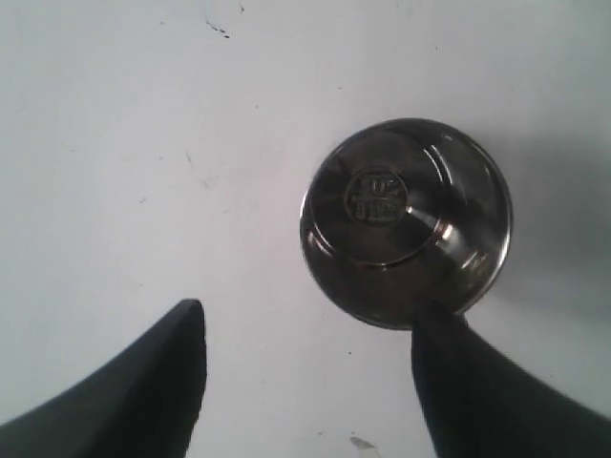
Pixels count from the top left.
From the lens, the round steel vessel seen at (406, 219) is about 25 cm away.
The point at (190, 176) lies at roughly 27 cm from the camera.
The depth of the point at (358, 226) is 25 cm.
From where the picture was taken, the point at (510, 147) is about 26 cm away.
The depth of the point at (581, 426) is 7 cm.
